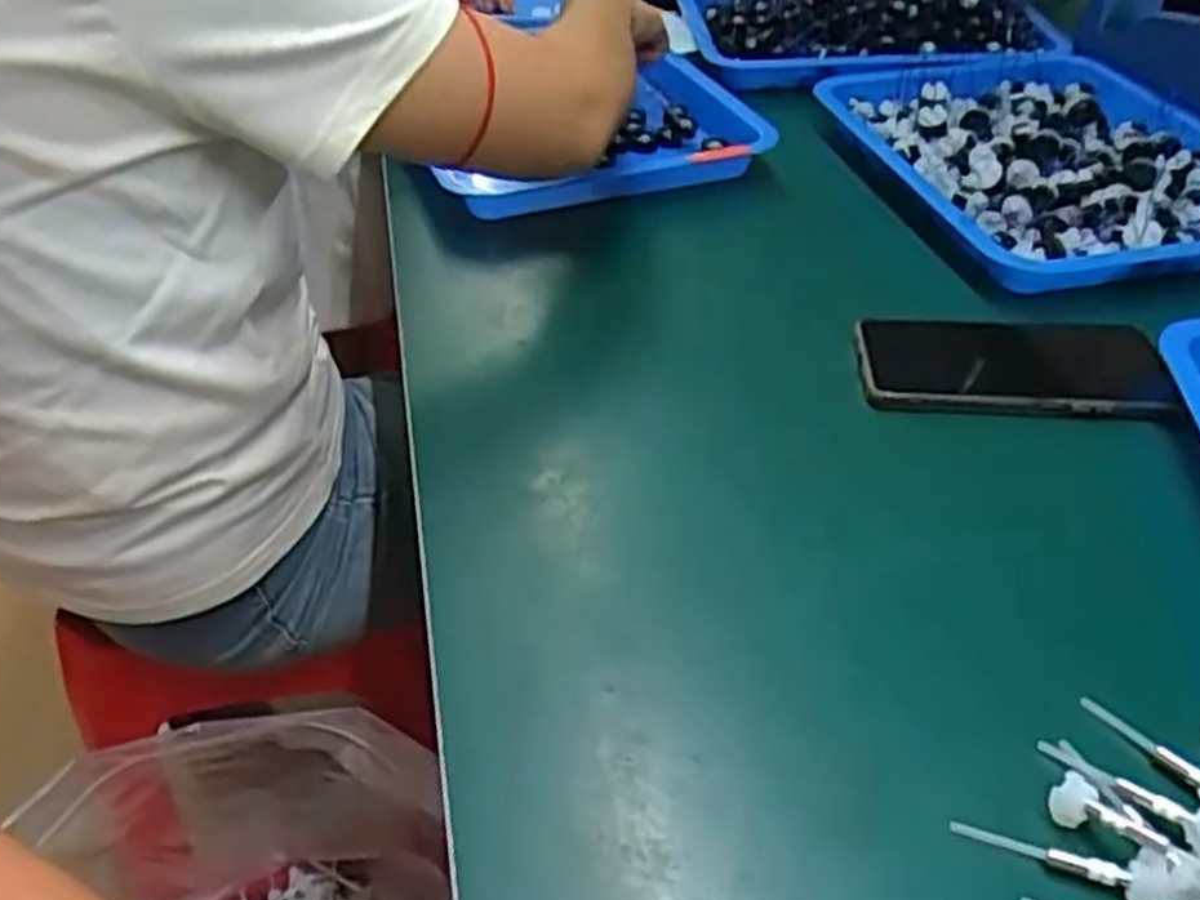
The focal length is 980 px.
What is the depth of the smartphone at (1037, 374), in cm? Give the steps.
Edge pixels: (856, 364), (1168, 375)
Real size parallel to the image plane ≈ 17.7 cm
Size in the image = √((1168 − 856)² + (375 − 364)²) = 312 px
Depth = focal length × real size ÷ size in the image = 980 × 17.7 ÷ 312 = 55.6 cm
